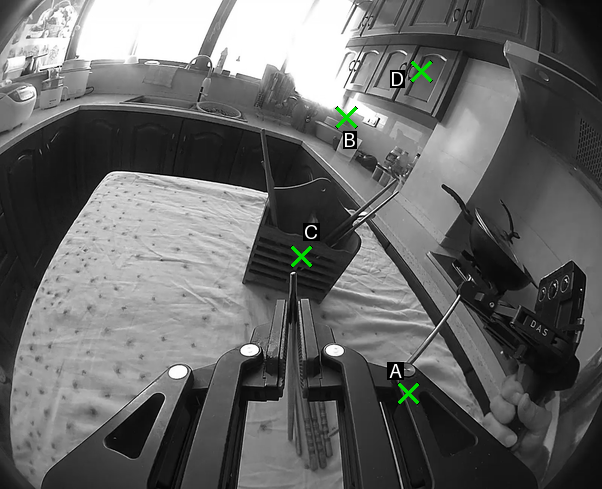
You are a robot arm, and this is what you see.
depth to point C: 13.2 inches.
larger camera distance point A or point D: Point D.
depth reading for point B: 72.0 inches.
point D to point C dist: 48.1 inches.
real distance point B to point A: 86.9 inches.
